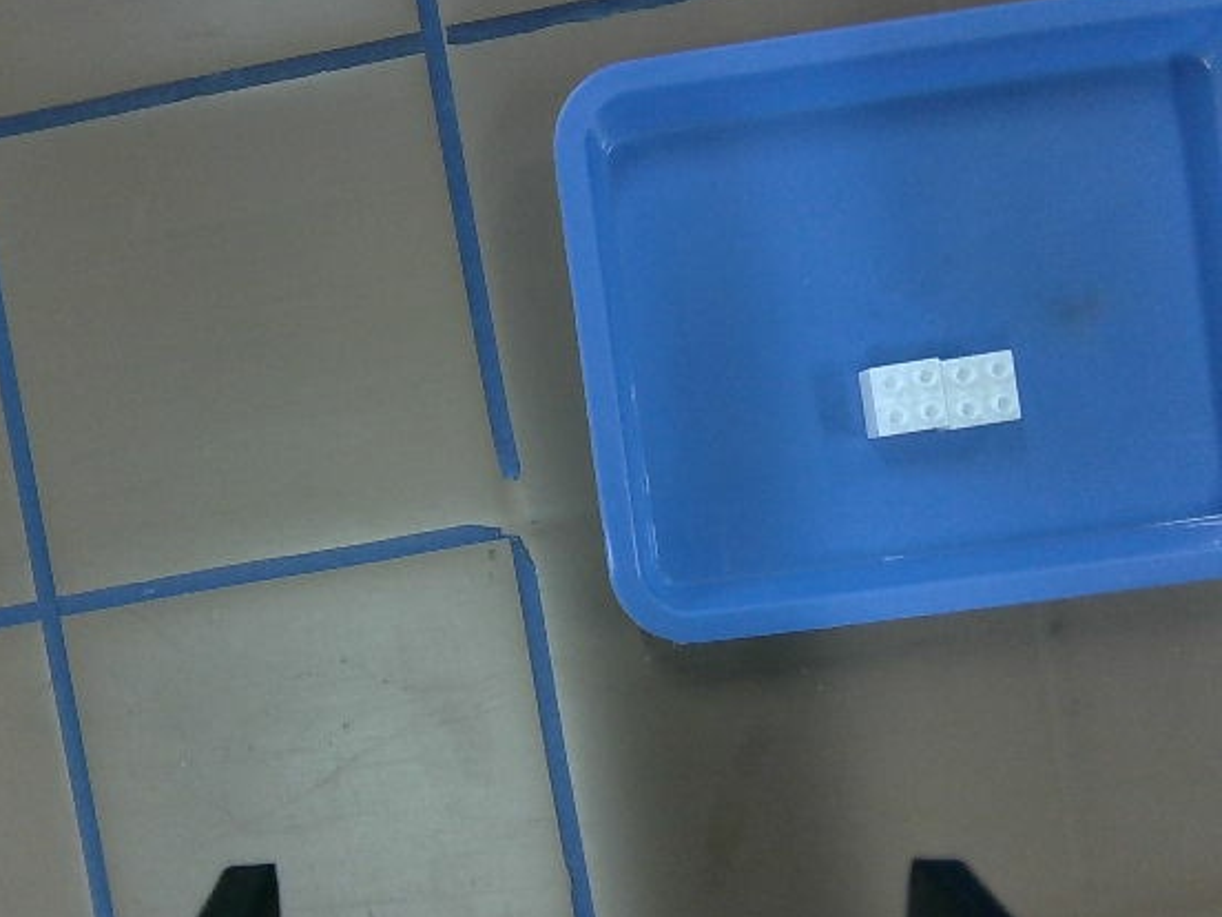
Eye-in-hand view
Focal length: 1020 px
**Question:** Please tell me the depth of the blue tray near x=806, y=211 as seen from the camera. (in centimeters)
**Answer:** 49.2 cm

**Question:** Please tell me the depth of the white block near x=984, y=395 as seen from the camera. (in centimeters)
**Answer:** 47.0 cm

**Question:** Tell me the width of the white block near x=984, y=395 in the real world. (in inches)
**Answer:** 1.2 in

